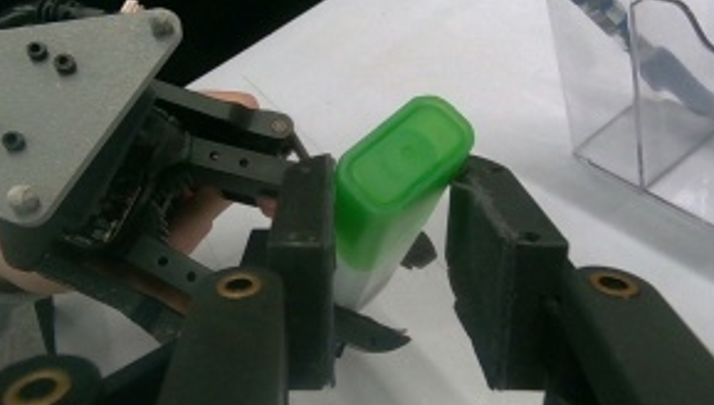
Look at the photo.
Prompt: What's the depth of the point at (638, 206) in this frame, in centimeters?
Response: Its depth is about 24 centimeters.

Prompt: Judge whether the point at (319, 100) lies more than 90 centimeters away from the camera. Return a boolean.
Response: false

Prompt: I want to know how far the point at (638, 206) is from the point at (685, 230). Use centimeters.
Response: ~2 centimeters

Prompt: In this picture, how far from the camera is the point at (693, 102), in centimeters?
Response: I'd say 18 centimeters.

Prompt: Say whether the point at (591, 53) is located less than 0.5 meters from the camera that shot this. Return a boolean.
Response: true

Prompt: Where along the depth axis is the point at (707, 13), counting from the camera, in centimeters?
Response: About 20 centimeters.

